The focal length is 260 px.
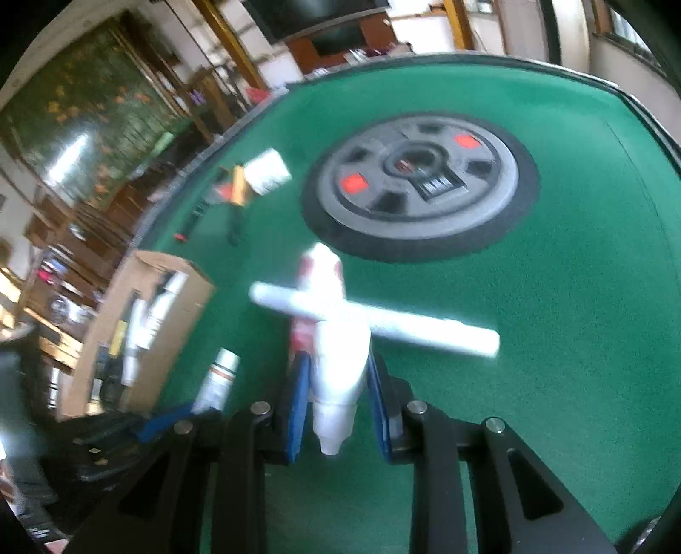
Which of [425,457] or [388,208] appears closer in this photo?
[425,457]

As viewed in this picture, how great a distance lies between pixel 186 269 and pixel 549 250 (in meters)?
0.29

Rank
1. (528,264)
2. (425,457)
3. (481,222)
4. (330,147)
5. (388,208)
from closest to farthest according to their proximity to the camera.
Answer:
(425,457)
(528,264)
(481,222)
(388,208)
(330,147)

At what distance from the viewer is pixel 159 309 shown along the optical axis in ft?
0.63

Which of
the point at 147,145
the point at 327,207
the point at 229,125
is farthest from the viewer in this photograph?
the point at 147,145

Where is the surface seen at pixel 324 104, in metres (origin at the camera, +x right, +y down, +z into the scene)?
(-0.026, -0.335, 0.393)

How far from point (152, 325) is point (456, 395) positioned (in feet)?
0.77

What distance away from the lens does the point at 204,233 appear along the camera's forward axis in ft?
0.97

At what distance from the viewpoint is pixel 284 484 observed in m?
0.12

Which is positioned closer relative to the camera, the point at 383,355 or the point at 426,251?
the point at 383,355

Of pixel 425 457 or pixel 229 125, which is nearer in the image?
pixel 425 457

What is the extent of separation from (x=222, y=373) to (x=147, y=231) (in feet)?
1.28

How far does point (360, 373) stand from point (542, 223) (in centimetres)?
16.1

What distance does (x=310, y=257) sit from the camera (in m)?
0.17

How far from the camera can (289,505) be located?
11.3cm

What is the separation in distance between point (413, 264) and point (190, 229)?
0.999 feet

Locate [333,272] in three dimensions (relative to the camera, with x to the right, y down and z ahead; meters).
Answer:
(-0.003, -0.010, 0.164)

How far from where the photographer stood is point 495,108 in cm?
22.4

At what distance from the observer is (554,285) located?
11.9 centimetres

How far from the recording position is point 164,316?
18.2 cm

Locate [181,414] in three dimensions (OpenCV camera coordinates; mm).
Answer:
(-102, 82, 133)

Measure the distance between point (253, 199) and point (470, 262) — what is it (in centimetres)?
24.6

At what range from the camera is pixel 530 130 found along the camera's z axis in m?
0.19
